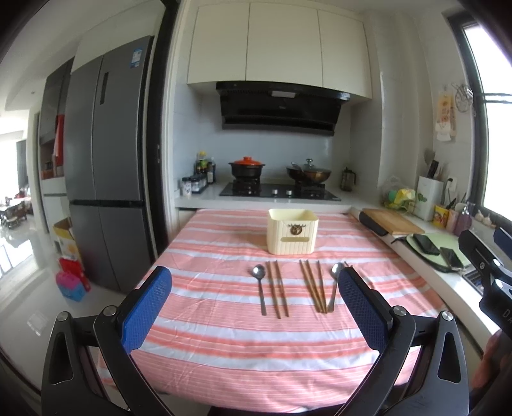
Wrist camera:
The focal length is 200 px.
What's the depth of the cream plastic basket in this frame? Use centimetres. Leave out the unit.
63.0
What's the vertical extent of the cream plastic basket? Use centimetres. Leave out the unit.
12.1
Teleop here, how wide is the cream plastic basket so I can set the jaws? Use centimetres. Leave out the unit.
16.6
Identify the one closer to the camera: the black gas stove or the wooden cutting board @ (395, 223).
wooden cutting board
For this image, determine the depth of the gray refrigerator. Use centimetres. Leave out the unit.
97.3
